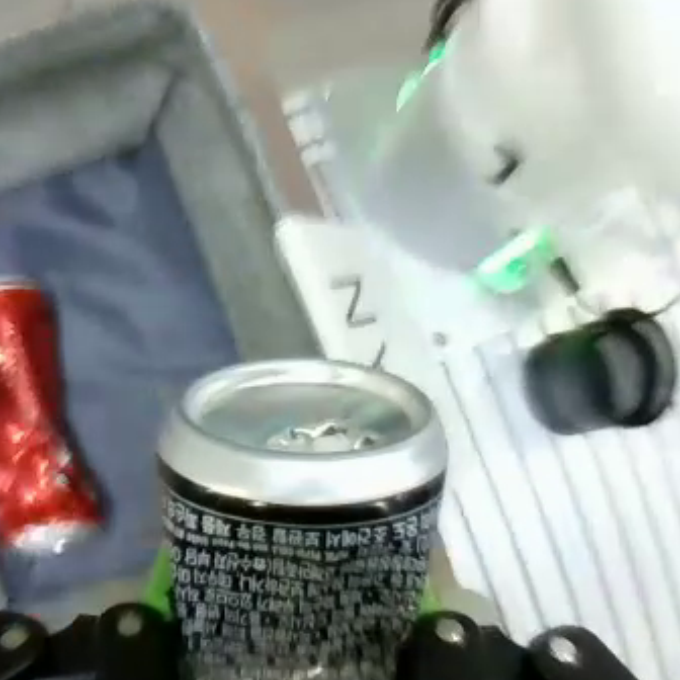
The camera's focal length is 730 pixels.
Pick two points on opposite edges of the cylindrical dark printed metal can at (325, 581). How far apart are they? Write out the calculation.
Actual size ≈ 3.9 cm
Endpoints: (173, 581), (423, 581)
Apparent size = 423 - 173 = 250 px
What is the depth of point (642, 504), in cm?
52.2
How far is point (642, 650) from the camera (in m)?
0.50
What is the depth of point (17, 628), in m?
0.11
